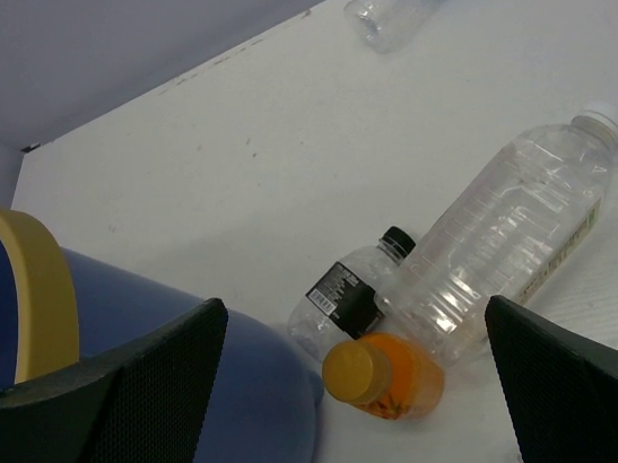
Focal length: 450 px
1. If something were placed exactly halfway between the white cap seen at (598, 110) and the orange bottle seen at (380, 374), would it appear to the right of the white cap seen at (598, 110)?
no
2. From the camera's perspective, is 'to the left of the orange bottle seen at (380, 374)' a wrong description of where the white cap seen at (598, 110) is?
yes
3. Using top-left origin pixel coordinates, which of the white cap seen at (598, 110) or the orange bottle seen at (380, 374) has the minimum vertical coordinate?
the white cap
